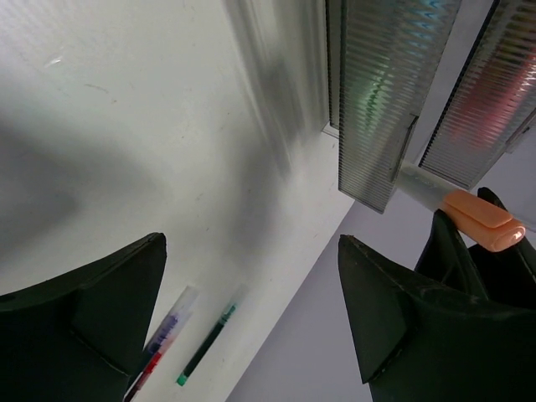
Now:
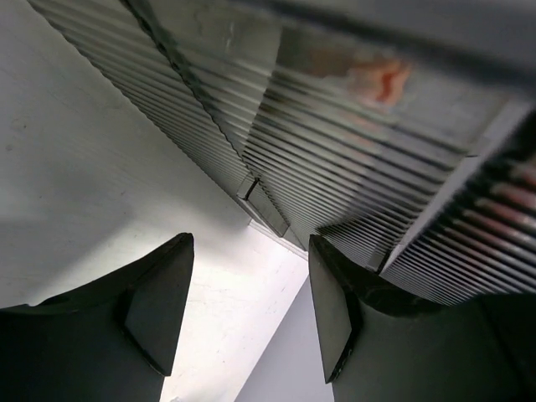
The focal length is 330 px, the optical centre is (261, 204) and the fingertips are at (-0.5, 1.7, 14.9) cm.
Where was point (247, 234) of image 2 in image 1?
[315, 144]
